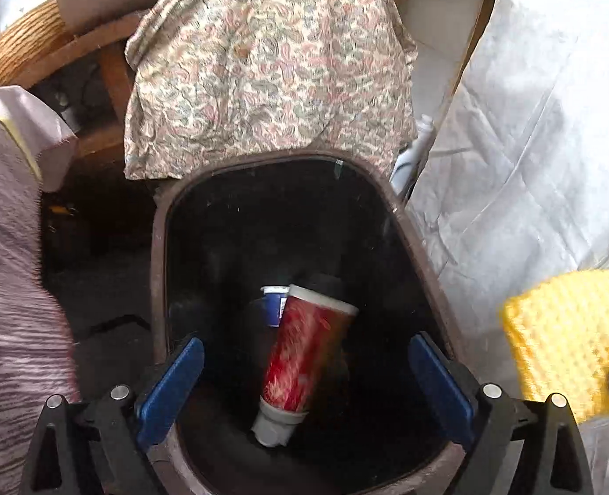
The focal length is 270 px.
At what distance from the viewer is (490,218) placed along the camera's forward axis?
11.54 inches

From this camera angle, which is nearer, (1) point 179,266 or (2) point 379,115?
(1) point 179,266

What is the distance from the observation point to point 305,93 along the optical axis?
42.4cm

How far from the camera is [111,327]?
0.520 meters

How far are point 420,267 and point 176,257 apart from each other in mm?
199

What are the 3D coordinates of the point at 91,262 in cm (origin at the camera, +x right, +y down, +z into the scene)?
(-62.6, 3.5, 61.0)

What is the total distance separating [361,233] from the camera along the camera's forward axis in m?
0.284

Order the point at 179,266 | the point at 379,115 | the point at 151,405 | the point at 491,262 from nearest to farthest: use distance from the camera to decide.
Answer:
the point at 151,405
the point at 179,266
the point at 491,262
the point at 379,115

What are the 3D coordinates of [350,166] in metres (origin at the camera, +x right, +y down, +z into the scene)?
(0.045, -0.080, 0.257)

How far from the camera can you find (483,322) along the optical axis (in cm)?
32.3

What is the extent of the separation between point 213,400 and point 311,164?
246mm

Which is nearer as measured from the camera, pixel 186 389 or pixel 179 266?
pixel 186 389

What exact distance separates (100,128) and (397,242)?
730 millimetres

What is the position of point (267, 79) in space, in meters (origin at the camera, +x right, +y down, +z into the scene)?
(-0.065, -0.295, 0.404)

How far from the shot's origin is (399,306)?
227 millimetres

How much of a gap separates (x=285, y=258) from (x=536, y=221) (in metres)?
0.330

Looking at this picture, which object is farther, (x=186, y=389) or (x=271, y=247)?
(x=271, y=247)

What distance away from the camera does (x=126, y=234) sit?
649 millimetres

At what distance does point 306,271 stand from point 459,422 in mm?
339

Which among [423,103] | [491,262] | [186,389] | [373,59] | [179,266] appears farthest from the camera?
[423,103]

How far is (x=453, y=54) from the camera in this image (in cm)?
50.9

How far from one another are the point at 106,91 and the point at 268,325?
54.5 centimetres

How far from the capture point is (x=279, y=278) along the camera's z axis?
1.340ft
